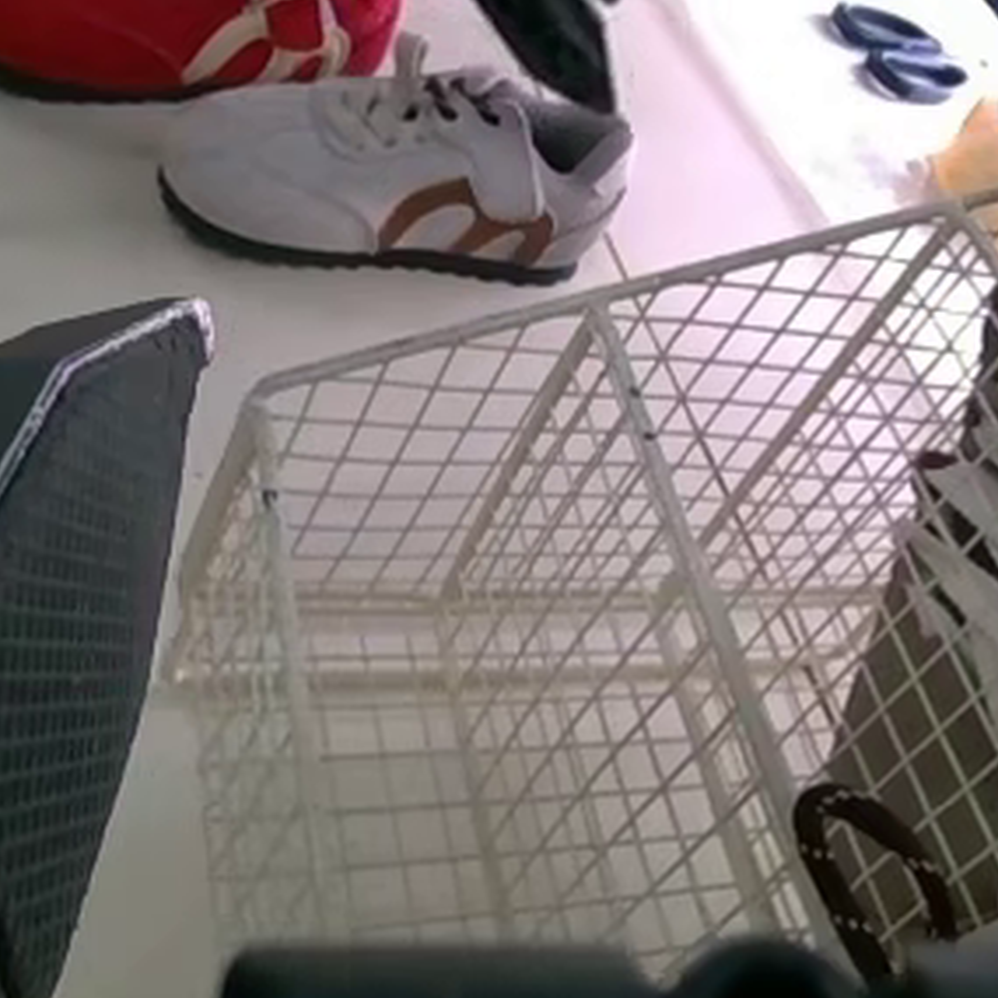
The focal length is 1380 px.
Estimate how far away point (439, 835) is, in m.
0.34
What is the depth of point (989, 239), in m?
0.28
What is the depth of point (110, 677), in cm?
8.1
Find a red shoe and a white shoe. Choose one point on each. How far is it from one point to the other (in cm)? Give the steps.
Red shoe: at (180, 5), depth ≈ 47.0 cm
White shoe: at (421, 169), depth ≈ 45.2 cm
Offset in the image plane ≈ 10.2 cm
Depth offset = 47.0 - 45.2 = 1.8 cm
Total distance = √(offset in the image plane² + depth offset²) = √(10.2² + 1.8²) = 10.4 cm
